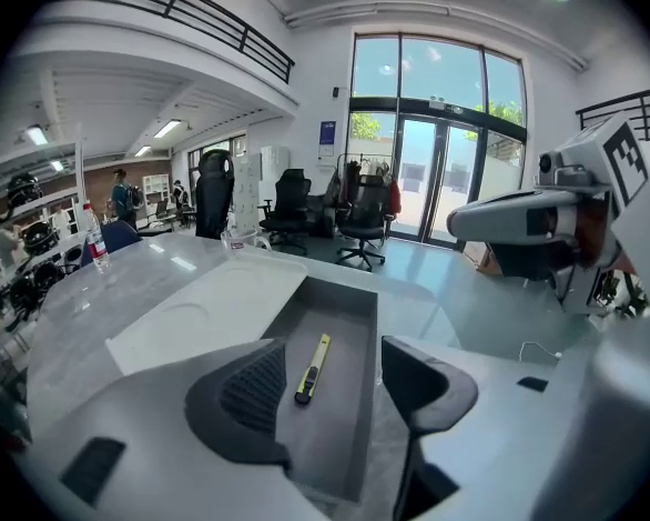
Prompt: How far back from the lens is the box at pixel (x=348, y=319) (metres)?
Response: about 0.3 m

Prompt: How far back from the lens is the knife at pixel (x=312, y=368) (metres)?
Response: about 0.2 m

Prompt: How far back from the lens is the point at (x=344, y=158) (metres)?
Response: about 2.9 m

